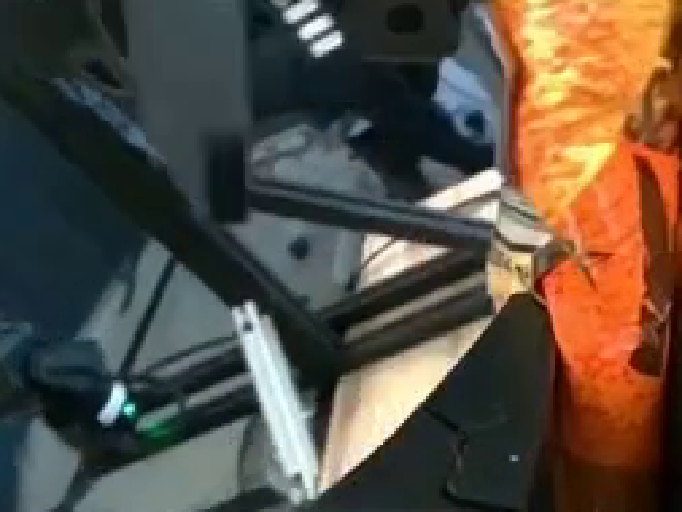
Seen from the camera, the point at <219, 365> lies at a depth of 86.4 centimetres.
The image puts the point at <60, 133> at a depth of 61.1 centimetres.
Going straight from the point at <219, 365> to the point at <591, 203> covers 80.1 centimetres.
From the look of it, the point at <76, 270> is 326.0 centimetres from the camera.
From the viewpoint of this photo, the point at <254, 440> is 138.8 centimetres away.
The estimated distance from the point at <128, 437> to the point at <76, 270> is 250.1 centimetres.
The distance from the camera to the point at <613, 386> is 8.1 centimetres.
